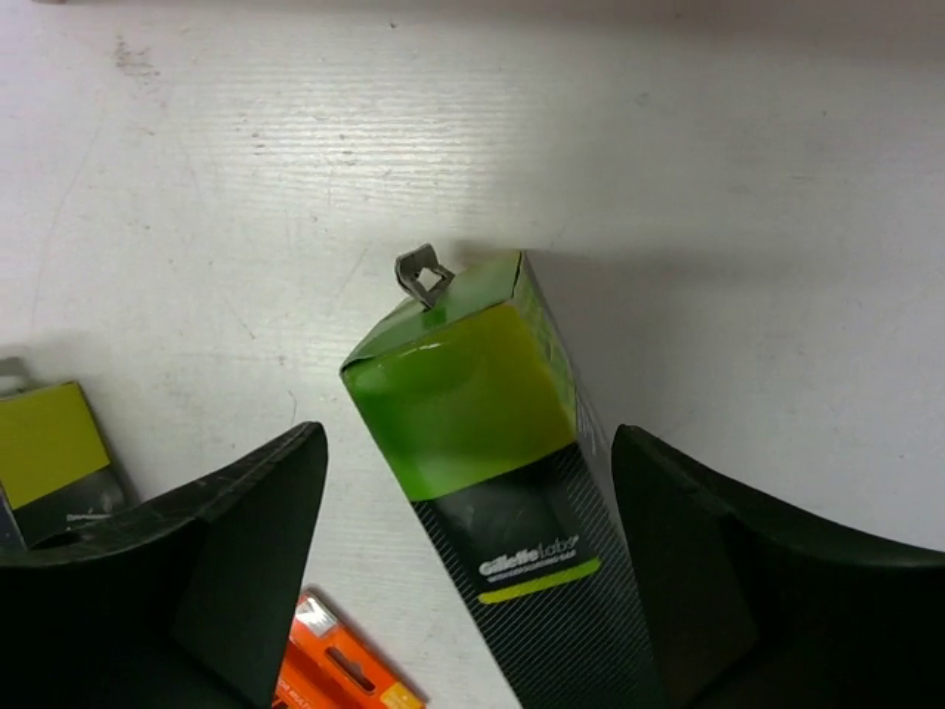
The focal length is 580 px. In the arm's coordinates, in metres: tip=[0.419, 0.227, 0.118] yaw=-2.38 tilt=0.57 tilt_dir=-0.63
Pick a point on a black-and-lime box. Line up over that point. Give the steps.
Black-and-lime box: pixel (461, 380)
Where the gripper would land: (462, 411)
Offset right in the picture ≈ 0.000 m
Offset up in the picture ≈ 0.008 m
Picture right, in the arm's axes = (cos(yaw), sin(yaw)) = (cos(-2.38), sin(-2.38)) = (-0.724, -0.690)
Picture up, in the arm's axes = (-sin(yaw), cos(yaw)) = (0.690, -0.724)
Move = offset right × picture right + offset up × picture up = 0.000 × (-0.724, -0.690) + 0.008 × (0.690, -0.724) = (0.006, -0.006) m
Target = tip + move = (0.419, 0.227) + (0.006, -0.006) = (0.425, 0.221) m
Distance to move = √(0.006² + (-0.006)²) = 0.008 m
Already lined up (within 0.02 m)? 0.008 < 0.02, so yes
